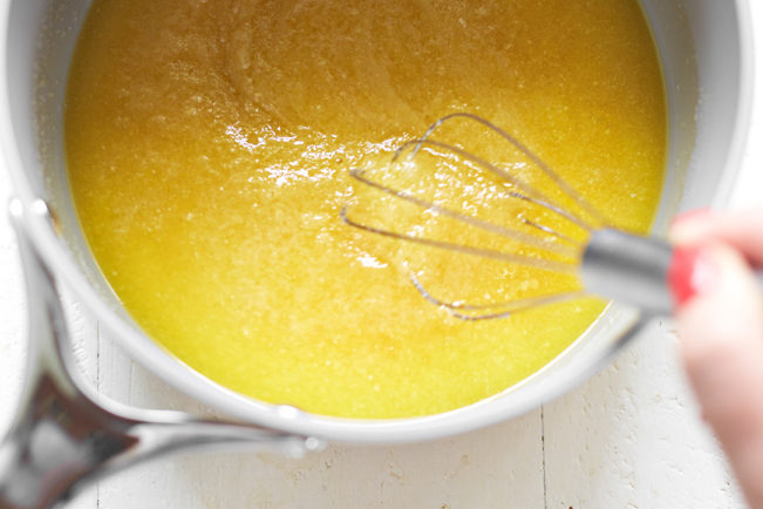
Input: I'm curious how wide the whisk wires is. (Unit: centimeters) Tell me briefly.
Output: Just about 4.7 cm.
